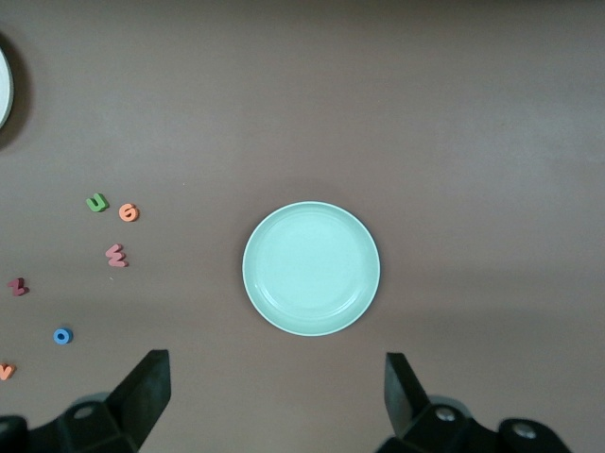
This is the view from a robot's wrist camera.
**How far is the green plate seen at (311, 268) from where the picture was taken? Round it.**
From the viewpoint of this photo, the green plate seen at (311, 268) is 55 cm away.

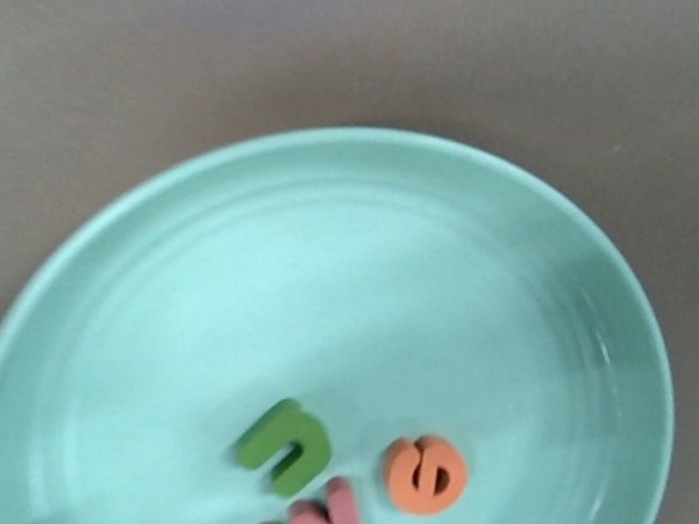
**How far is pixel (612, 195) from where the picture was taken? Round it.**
From the viewpoint of this photo, pixel (612, 195) is 21 cm away.

